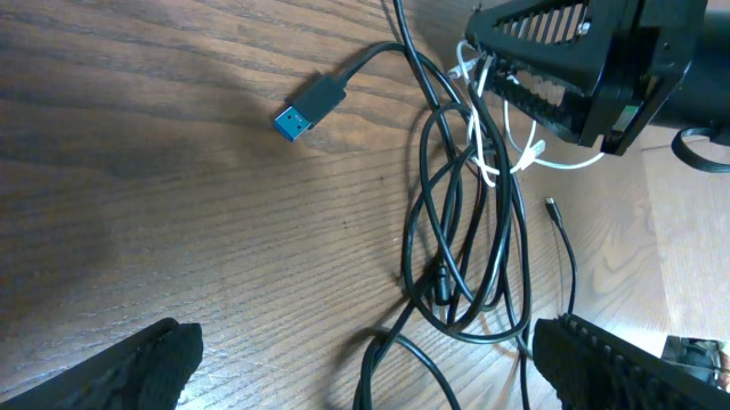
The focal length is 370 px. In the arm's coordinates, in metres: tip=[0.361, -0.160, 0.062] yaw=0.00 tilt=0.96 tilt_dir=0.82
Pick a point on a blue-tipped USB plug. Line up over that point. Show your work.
Blue-tipped USB plug: pixel (310, 107)
Going straight down, the gripper lands at: (238, 314)
Offset right in the picture ~ 0.025 m
Offset up in the picture ~ 0.094 m
Picture right, in the arm's axes = (cos(yaw), sin(yaw)) = (cos(0.00), sin(0.00)) = (1.000, 0.000)
Picture up, in the arm's axes = (-sin(yaw), cos(yaw)) = (0.000, 1.000)
Move = offset right * picture right + offset up * picture up = 0.025 * (1.000, 0.000) + 0.094 * (0.000, 1.000) = (0.025, 0.094) m
New position = tip + move = (0.361, -0.160) + (0.025, 0.094) = (0.386, -0.066) m
Distance to move = sqrt(0.025**2 + 0.094**2) = 0.097 m
Lined up to begin with (within 0.02 m)? 0.097 >= 0.02, so no
